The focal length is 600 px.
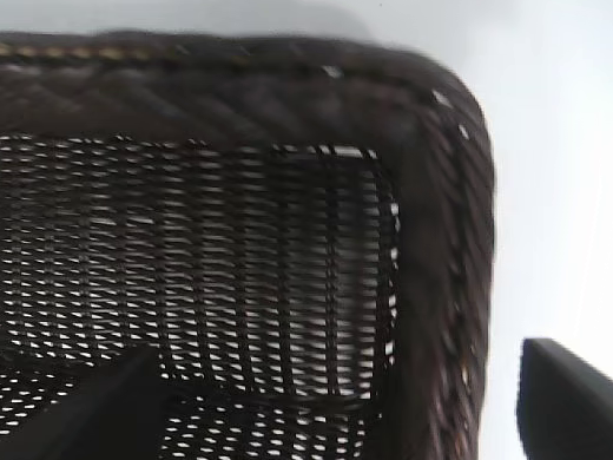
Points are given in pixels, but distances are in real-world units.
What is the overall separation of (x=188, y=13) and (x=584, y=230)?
0.792ft

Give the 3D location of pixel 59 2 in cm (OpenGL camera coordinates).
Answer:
(-14.6, 13.4, -36.7)

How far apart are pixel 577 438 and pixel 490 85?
256mm

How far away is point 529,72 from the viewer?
31.4 centimetres

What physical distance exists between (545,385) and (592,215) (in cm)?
22.4

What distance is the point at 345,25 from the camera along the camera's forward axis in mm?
335

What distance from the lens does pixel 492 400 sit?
310 millimetres

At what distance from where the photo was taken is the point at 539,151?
311mm

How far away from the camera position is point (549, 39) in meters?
0.313

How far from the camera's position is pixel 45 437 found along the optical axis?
0.284 feet

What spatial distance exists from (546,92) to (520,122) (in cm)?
2.0

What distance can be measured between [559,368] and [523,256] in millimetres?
219

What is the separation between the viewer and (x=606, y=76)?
0.304 metres

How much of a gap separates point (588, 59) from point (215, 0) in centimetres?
20.1

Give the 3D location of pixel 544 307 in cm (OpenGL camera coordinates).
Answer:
(12.1, -3.9, -30.6)

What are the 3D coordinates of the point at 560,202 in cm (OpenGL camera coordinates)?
(13.0, 1.4, -30.7)

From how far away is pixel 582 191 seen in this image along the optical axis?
0.304 meters

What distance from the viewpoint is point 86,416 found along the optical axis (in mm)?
92
